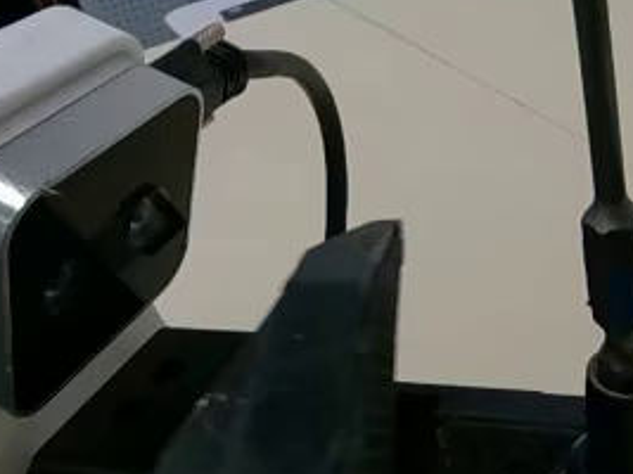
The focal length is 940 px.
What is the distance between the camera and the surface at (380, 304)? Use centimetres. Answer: 8.3cm
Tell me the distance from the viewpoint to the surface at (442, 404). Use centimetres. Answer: 14.7cm
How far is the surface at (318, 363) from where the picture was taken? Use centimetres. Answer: 7.2cm
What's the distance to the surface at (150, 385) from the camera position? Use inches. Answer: 6.3in
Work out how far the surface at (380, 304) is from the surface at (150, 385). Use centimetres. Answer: 8.6cm
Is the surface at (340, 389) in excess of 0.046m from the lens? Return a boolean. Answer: True
